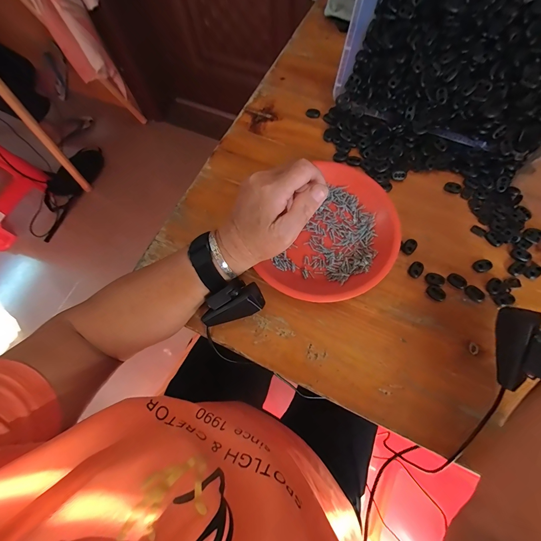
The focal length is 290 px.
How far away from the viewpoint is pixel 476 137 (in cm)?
39.6

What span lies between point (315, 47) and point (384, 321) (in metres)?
0.494

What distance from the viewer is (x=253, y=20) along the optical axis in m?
1.084

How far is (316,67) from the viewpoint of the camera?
50.5 cm

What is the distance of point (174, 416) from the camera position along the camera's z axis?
0.280 metres

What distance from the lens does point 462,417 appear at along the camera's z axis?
302 millimetres

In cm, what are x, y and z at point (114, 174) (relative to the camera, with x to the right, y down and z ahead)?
(-78.5, -48.4, 143.9)

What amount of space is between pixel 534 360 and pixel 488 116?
1.045 feet

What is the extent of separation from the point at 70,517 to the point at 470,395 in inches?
14.49

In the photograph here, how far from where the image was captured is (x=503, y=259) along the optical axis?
14.20 inches

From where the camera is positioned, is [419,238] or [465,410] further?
[419,238]

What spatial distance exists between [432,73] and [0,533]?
598mm

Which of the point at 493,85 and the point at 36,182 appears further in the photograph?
the point at 36,182

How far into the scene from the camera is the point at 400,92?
15.79 inches

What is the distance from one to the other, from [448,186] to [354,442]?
17.27 inches

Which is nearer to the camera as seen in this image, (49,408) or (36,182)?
(49,408)

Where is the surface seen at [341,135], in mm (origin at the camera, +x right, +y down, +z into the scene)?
(107, -205, 437)

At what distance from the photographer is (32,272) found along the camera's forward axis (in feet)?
4.426

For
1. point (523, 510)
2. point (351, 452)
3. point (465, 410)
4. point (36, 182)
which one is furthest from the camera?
point (36, 182)

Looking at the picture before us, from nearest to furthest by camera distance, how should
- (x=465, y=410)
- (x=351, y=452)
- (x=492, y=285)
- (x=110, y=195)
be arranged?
(x=465, y=410) < (x=492, y=285) < (x=351, y=452) < (x=110, y=195)

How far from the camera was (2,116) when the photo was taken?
1.205 metres

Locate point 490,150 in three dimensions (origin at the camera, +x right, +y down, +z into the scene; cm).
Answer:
(30.3, -16.6, 39.5)

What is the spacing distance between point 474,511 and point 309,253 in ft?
0.948
